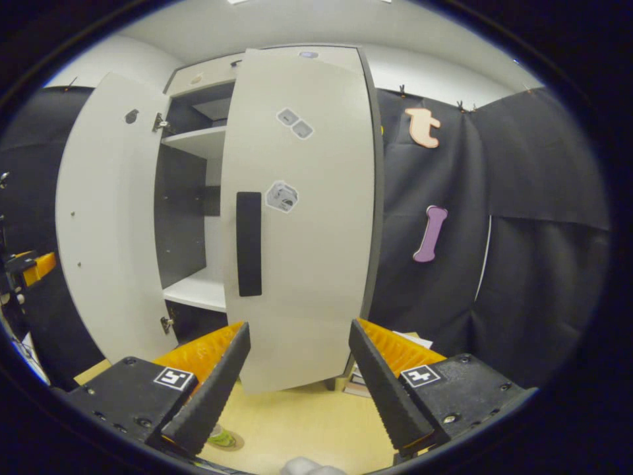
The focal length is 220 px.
the spot at pixel (171, 278) further from lens than the spot at pixel (308, 272)
Write 1 for yes and 0 for no.
1
What's the additional depth of the spot at pixel (140, 226) compared with the spot at pixel (245, 268)?
about 82 mm
The spot at pixel (117, 241) or the spot at pixel (442, 154), which one's closer?
the spot at pixel (117, 241)
Find the distance between the spot at pixel (330, 217) and the camera.
about 313 mm
Please estimate how far the spot at pixel (330, 217) lies from the spot at pixel (171, 278).
about 470 mm
